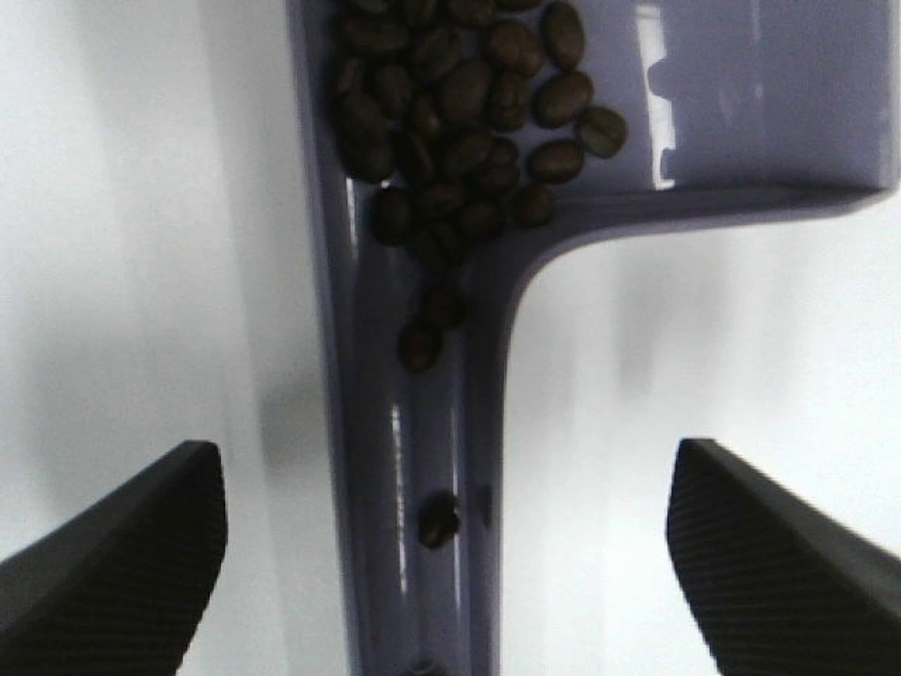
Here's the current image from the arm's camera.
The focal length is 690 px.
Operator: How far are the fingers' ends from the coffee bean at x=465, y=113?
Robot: 7.1 centimetres
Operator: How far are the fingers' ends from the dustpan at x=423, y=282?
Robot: 4.5 centimetres
